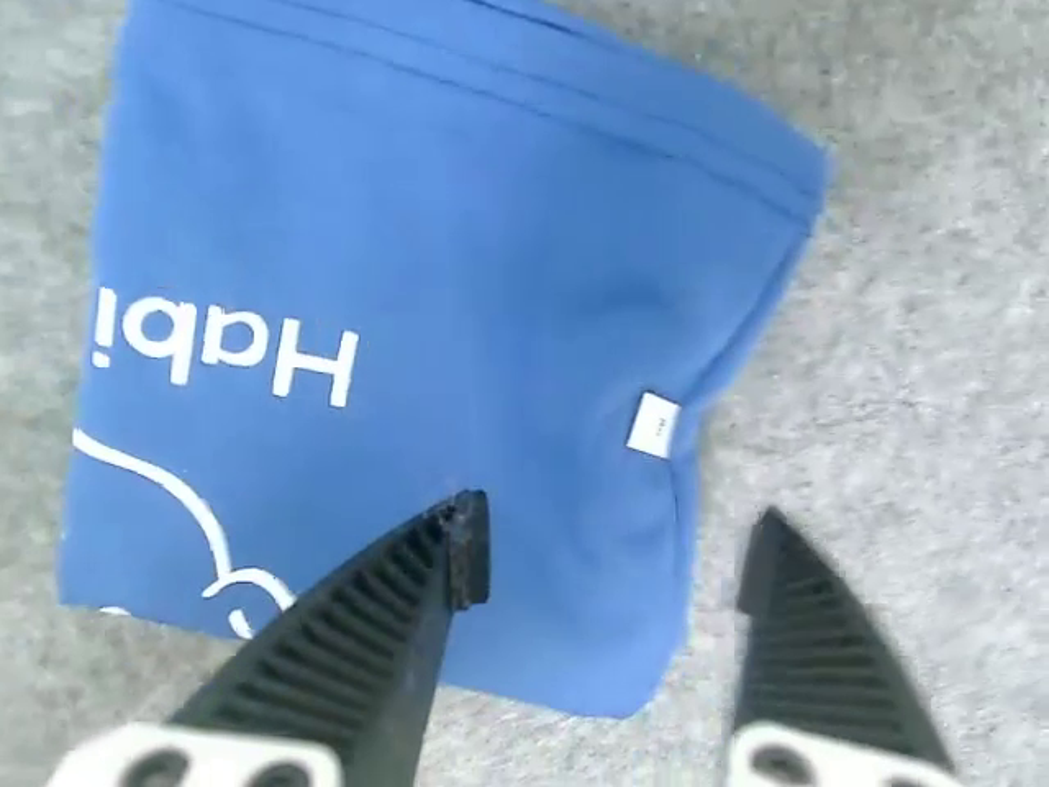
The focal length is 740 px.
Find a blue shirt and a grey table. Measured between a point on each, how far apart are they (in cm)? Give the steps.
Blue shirt: pixel (412, 297), depth ≈ 17.0 cm
Grey table: pixel (917, 327), depth ≈ 20.8 cm
Offset in the image plane ≈ 13.5 cm
Depth offset = 20.8 − 17.0 = 3.8 cm
Total distance = √(offset in the image plane² + depth offset²) = √(13.5² + 3.8²) = 14.0 cm
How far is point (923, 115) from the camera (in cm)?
19.1
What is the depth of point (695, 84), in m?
0.159
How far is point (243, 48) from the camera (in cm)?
14.9
